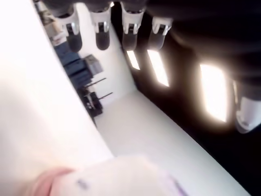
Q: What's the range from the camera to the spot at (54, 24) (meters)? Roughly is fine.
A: 4.82m
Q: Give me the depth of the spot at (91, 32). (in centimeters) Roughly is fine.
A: 587cm
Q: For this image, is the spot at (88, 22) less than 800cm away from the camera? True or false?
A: True
